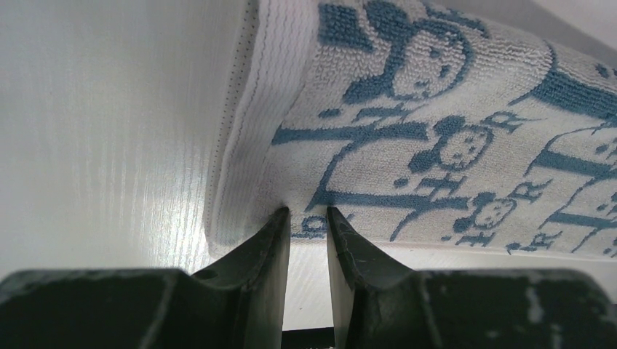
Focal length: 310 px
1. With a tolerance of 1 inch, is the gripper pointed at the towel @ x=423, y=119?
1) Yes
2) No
2) No
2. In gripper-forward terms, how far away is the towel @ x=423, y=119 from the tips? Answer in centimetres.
1.9 centimetres.
